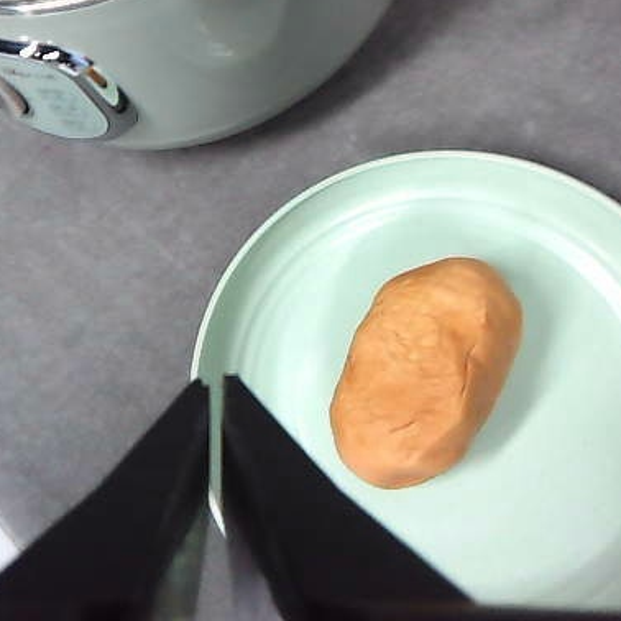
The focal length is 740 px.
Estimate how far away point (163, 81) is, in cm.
30.5
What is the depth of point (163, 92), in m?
0.312
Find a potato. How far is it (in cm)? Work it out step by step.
Pixel: (437, 337)
Endpoints: (368, 482), (478, 261)
Size in the image = sqrt((478 - 368)^2 + (482 - 261)^2) = 247 px
True size ≈ 9.1 cm
Depth = focal length * true size / size in the image = 740 * 9.1 / 247 = 27.3 cm
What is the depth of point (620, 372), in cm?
28.8
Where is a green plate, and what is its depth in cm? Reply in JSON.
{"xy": [584, 501], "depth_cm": 27.7}
